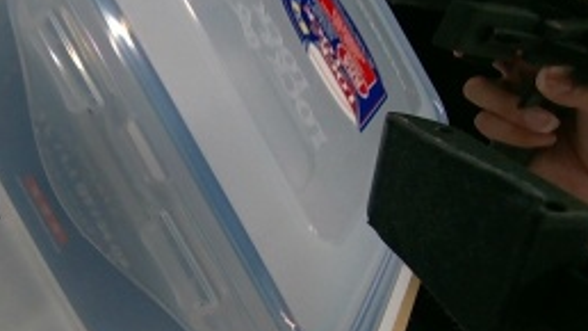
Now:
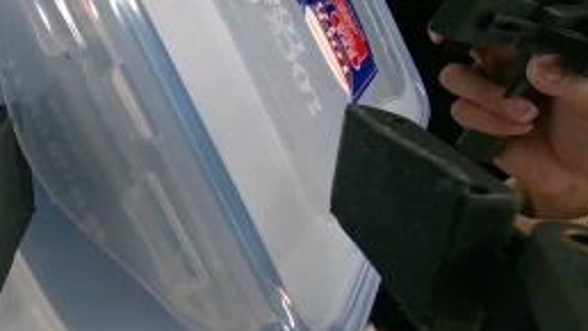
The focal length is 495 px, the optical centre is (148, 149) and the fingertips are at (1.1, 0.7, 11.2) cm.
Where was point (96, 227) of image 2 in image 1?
[121, 257]
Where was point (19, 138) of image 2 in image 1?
[50, 179]
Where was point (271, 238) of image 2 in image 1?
[275, 266]
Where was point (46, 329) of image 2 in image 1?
out of view
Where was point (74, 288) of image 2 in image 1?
[106, 312]
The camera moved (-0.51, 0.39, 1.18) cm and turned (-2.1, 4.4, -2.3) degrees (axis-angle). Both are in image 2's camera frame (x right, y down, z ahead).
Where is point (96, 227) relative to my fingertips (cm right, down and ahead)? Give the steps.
Match in image 1: (121, 257)
Lens distortion: small
With the camera's turn undone = (121, 257) rotated by (2.1, -4.4, 2.3) degrees = (79, 237)
Shift in x = 79 − 96 = -17 px
Pixels from centre = 79 − 148 = -69 px
Depth = (focal length × move right − pixels from centre × move ahead) ÷ shift = (495 × (-0.51) − (-69) × 1.18) ÷ (-17) = (-252.45 − (-81.42)) ÷ (-17) = -171.03 ÷ (-17) = 10.1 cm
Right of the camera = (x − centre x) × depth ÷ focal length = (96 − 148) × 10.1 ÷ 495 = -1.1 cm
Down from the camera = (y − centre y) × depth ÷ focal length = (227 − 149) × 10.1 ÷ 495 = 1.6 cm
From the fingertips = (right, down, depth) − fingertips = (-1.1, 1.6, 10.1) − (1.1, 0.7, 11.2) = (-2.2, 0.9, -1.1) cm
Would closing now pinch that exact spot? maybe
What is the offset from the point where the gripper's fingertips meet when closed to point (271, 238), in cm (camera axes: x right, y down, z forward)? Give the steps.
Match in image 1: (275, 266)
Lens distortion: small
With the camera's turn undone = (275, 266) rotated by (2.1, -4.4, 2.3) degrees = (230, 249)
Shift in x = 230 − 271 = -41 px
Pixels from centre = 230 − 148 = 82 px
Depth = (focal length × move right − pixels from centre × move ahead) ÷ shift = (495 × (-0.51) − 82 × 1.18) ÷ (-41) = (-252.45 − 96.76) ÷ (-41) = -349.21 ÷ (-41) = 8.5 cm
Right of the camera = (x − centre x) × depth ÷ focal length = (271 − 148) × 8.5 ÷ 495 = 2.1 cm
Down from the camera = (y − centre y) × depth ÷ focal length = (238 − 149) × 8.5 ÷ 495 = 1.5 cm
From the fingertips = (right, down, depth) − fingertips = (2.1, 1.5, 8.5) − (1.1, 0.7, 11.2) = (1.0, 0.8, -2.7) cm
Would closing now pinch that exact spot? maybe
